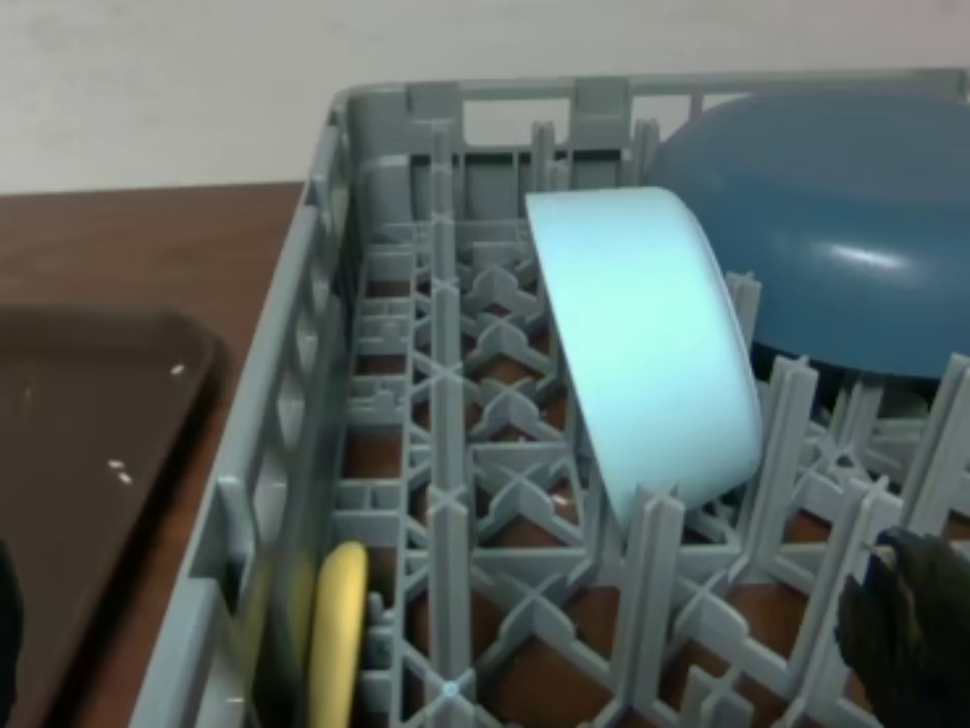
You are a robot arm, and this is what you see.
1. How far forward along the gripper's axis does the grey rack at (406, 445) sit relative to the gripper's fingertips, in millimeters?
~215 millimeters.
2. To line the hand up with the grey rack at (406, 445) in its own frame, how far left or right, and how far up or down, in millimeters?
Left 8 millimeters and down 126 millimeters.
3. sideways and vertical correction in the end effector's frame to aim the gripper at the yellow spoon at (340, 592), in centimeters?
Left 2.7 centimeters and down 12.3 centimeters.
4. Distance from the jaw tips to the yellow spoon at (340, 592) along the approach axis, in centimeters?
~13.1 centimeters.
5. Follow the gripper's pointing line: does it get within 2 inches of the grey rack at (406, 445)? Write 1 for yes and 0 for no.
0
